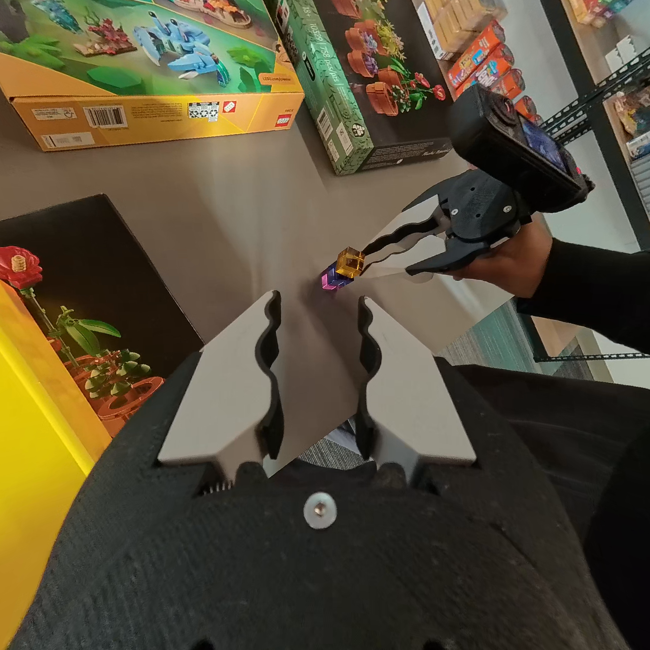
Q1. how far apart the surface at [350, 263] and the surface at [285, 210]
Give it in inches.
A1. Around 5.1 in, point to point.

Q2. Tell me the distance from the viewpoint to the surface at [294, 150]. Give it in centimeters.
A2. The camera is 39.1 cm from the surface at [294, 150].

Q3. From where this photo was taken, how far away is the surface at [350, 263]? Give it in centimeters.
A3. 31.6 cm or so.

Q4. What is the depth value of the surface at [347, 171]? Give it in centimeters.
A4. About 41.2 cm.

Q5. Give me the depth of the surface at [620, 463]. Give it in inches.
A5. Depth: 8.2 in.

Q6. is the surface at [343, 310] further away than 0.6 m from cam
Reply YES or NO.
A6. NO

